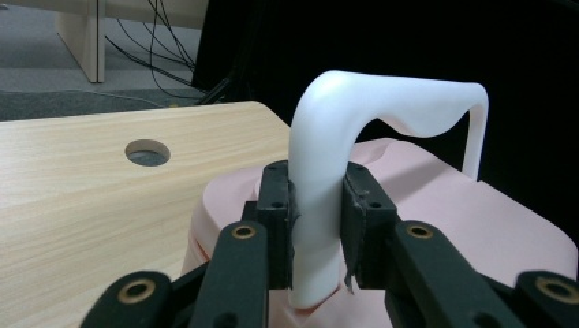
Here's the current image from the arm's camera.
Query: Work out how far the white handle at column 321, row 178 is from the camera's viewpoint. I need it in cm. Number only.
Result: 9.0
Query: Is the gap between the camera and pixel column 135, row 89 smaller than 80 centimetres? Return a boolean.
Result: False
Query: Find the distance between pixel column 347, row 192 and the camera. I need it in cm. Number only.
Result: 8.7
